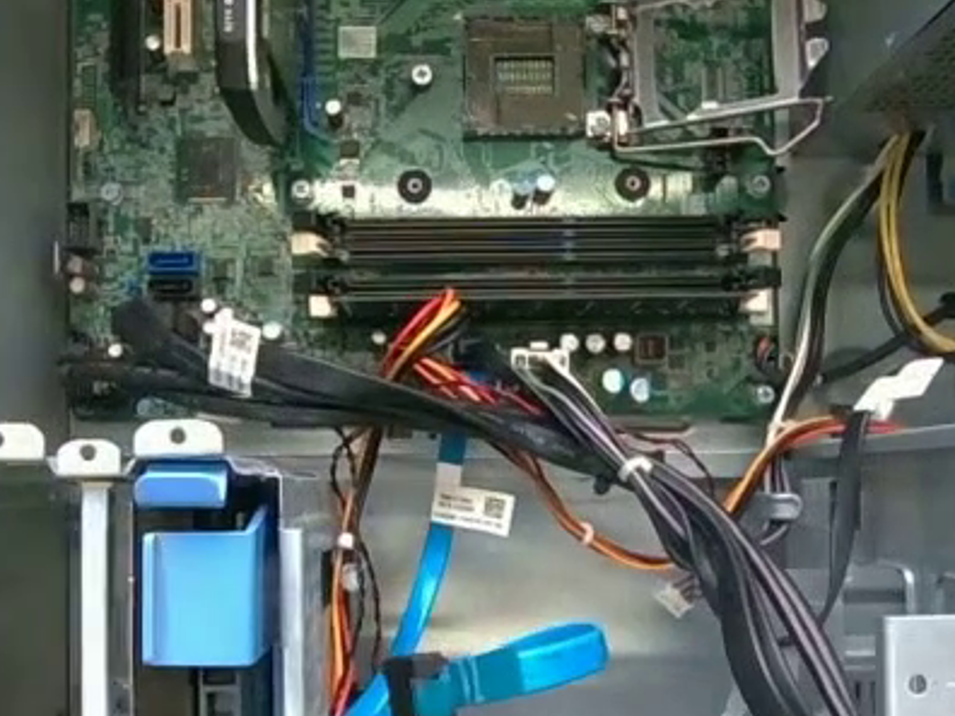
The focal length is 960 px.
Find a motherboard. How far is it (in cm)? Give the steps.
Pixel: (370, 92)
Edge pixels: (72, 128), (778, 149)
Apparent span = sqrt((778 - 72)**2 + (149 - 128)**2) = 706 px
Actual span ~ 23.8 cm
Depth = focal length * actual span / apparent span = 960 * 23.8 / 706 = 32.4 cm
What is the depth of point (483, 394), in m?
0.281
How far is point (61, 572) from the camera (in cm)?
33.4
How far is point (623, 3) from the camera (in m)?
0.326
